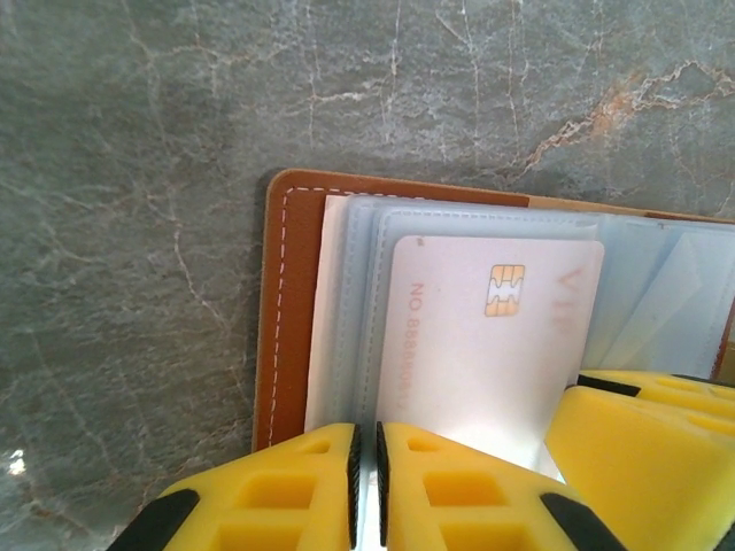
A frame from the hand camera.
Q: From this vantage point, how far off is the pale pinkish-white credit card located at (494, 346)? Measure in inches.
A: 3.8 inches.
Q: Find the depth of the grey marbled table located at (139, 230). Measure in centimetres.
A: 7.4 centimetres.
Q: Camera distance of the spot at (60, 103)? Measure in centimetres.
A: 6.6 centimetres.
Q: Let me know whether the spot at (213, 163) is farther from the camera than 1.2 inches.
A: Yes.
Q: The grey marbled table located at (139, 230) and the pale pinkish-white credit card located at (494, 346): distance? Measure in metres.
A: 0.072 metres.
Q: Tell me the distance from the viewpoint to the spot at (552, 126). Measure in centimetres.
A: 10.6 centimetres.
